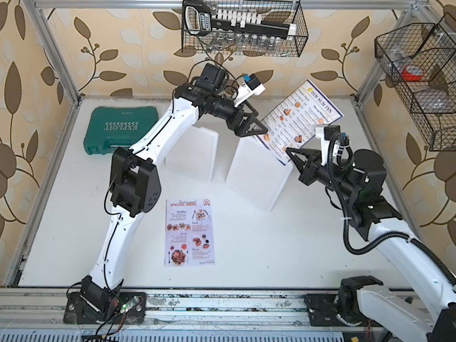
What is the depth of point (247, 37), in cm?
89.3
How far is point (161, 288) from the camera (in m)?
0.794
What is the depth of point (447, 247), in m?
0.833
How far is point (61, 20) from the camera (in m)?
1.004
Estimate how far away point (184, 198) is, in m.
0.942
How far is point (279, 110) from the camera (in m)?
0.810
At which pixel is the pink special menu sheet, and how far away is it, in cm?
(189, 233), 88.1 cm
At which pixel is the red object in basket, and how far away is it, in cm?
(407, 76), 82.5 cm
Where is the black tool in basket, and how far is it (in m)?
(200, 16), 0.851 m
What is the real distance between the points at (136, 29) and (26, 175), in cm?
59.6
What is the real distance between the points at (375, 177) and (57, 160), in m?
1.009
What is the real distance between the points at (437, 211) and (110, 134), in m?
1.040
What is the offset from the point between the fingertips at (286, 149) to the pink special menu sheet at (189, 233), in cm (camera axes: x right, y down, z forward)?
-25.6, 25.6, 10.2
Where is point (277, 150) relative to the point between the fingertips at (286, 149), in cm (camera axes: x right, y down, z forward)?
-2.0, 0.4, 1.6
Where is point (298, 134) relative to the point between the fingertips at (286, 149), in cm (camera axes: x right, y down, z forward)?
2.4, -3.7, -2.0
